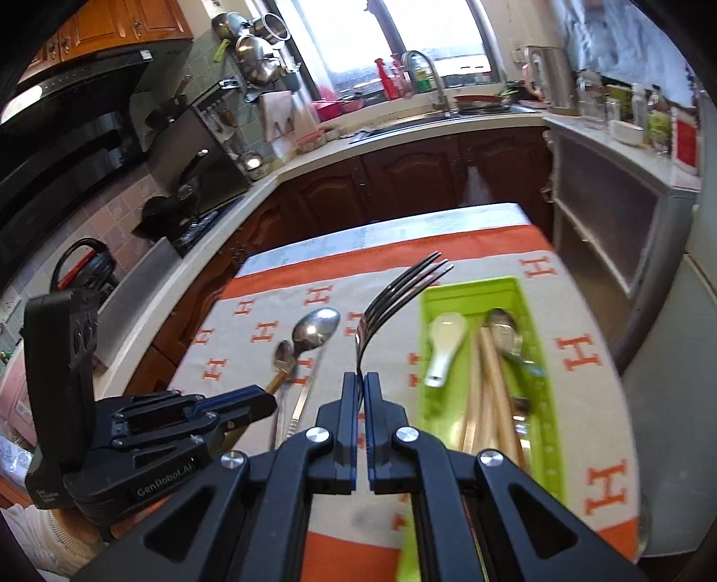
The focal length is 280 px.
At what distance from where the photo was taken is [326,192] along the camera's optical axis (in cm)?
101.4

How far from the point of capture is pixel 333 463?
71mm

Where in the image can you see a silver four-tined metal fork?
[394, 300]

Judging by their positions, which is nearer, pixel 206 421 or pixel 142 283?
pixel 206 421

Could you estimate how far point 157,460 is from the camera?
0.08m

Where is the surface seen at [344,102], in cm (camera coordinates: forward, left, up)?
(117.8, 8.1, 112.2)

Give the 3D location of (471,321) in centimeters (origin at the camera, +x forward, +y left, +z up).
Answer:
(30.7, -13.3, -1.5)

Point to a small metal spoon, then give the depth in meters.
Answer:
[504, 333], 0.267 meters

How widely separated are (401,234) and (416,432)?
0.47 meters

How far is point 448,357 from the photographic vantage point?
26.6 centimetres

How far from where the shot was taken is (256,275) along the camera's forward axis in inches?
23.29

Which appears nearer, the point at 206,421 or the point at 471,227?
the point at 206,421

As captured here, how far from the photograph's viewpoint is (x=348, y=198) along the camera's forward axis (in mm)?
1023

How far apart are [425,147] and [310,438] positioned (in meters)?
1.01

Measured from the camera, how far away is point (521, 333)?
258 millimetres

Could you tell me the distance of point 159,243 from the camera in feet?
1.77

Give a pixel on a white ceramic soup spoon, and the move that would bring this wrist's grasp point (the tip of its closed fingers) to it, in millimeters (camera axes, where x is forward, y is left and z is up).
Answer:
(441, 344), offset (157, -88, -3)

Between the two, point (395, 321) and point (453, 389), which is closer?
point (453, 389)

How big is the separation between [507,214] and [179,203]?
902 mm

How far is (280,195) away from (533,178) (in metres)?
1.01
